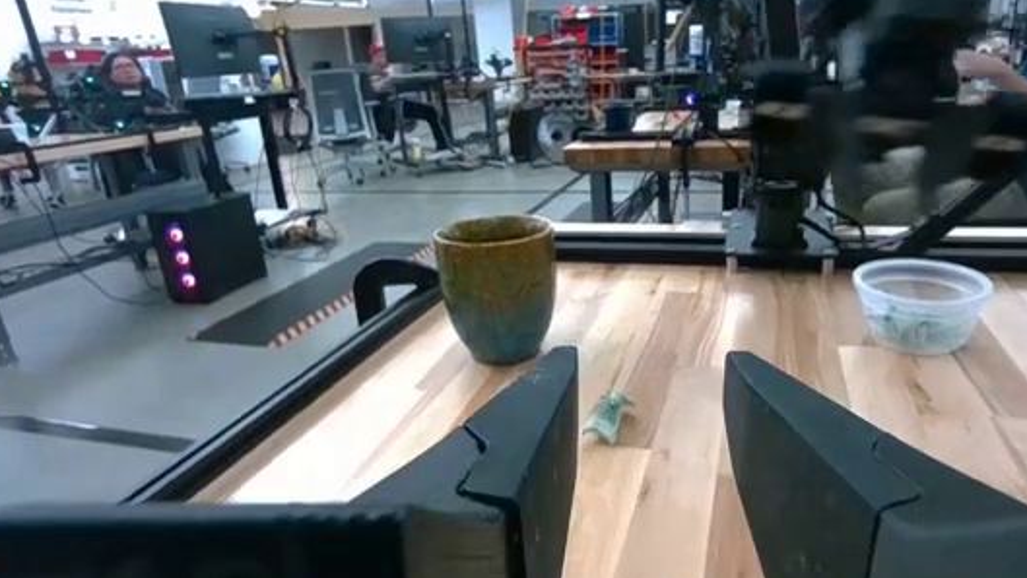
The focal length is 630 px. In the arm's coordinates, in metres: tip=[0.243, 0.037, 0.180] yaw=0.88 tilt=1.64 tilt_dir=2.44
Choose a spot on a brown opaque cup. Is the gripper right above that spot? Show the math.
Brown opaque cup: at (492, 249)
Spot straight below the gripper: below the image
Error right in the image ≈ -0.101 m
Error up in the image ≈ 0.383 m
Image right, in the arm's axes = (cos(yaw), sin(yaw)) = (cos(0.88), sin(0.88)) = (0.637, 0.771)
Image up, in the arm's axes = (-sin(yaw), cos(yaw)) = (-0.771, 0.637)
Move = error right × image right + error up × image up = -0.101 × (0.637, 0.771) + 0.383 × (-0.771, 0.637) = (-0.360, 0.166) m
Target = tip + move = (0.243, 0.037) + (-0.360, 0.166) = (-0.117, 0.203) m
Distance to move = √((-0.360)² + 0.166²) = 0.396 m
Lined up (within 0.02 m)? 0.396 ≥ 0.02, so no
